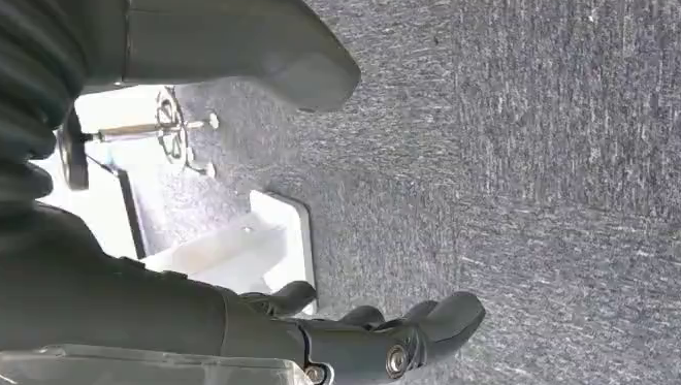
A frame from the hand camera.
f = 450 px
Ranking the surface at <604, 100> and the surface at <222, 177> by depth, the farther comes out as the surface at <222, 177>.
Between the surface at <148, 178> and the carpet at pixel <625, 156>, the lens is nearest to the carpet at pixel <625, 156>.
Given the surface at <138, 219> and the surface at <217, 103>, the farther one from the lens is the surface at <138, 219>.
